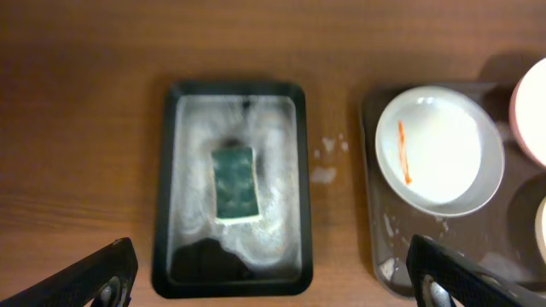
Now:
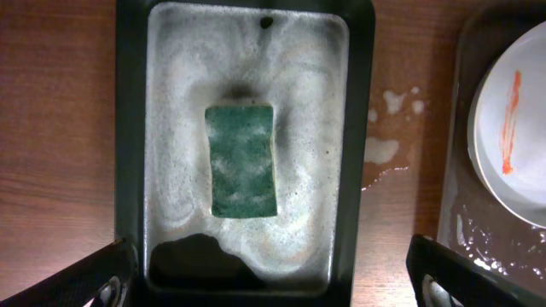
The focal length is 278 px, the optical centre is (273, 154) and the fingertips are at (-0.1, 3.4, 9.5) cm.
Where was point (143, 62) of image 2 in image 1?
[174, 130]
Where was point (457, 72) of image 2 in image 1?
[361, 123]
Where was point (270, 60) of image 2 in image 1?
[249, 124]
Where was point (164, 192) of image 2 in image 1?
[183, 209]
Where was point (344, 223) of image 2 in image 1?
[304, 222]
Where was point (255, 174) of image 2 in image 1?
[243, 188]
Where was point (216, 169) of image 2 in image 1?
[218, 187]
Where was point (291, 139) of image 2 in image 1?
[266, 170]
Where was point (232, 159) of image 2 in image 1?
[228, 180]
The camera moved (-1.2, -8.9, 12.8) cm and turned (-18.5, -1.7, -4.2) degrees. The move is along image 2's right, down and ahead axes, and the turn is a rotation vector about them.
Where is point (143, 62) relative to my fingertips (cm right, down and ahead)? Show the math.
Same point in image 1: (174, 130)
Lens distortion: small
Without the rotation = (174, 130) rotated by (18.5, 1.7, 4.2) degrees = (180, 27)
Parallax in x = 180 - 143 = 37 px
Pixels from centre = 180 - 273 = -93 px
Depth = (focal length * move right - pixels from centre * move ahead) / parallax = (278 * (-1.2) - (-93) * 12.8) / 37 = (-333.6 - (-1190.4)) / 37 = 856.8 / 37 = 23.2 cm
Right of the camera = (x - centre x) * depth / focal length = (143 - 273) * 23.2 / 278 = -10.8 cm
Down from the camera = (y - centre y) * depth / focal length = (62 - 154) * 23.2 / 278 = -7.7 cm
Offset = (right, down, depth) - fingertips = (-10.8, -7.7, 23.2) - (-0.1, 3.4, 9.5) = (-10.7, -11.1, 13.7) cm
If I closed now, would that point be between the fingertips? no
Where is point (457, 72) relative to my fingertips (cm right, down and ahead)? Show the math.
Same point in image 1: (361, 123)
Lens distortion: small
Without the rotation = (361, 123) rotated by (18.5, 1.7, 4.2) degrees = (385, 32)
Parallax in x = 385 - 457 = -72 px
Pixels from centre = 385 - 273 = 112 px
Depth = (focal length * move right - pixels from centre * move ahead) / parallax = (278 * (-1.2) - 112 * 12.8) / (-72) = (-333.6 - 1433.6) / (-72) = -1767.2 / (-72) = 24.5 cm
Right of the camera ≈ 16.5 cm
Down from the camera ≈ -7.2 cm
Offset = (right, down, depth) - fingertips = (16.5, -7.2, 24.5) - (-0.1, 3.4, 9.5) = (16.6, -10.6, 15.0) cm
If I closed now, would that point be between the fingertips? no
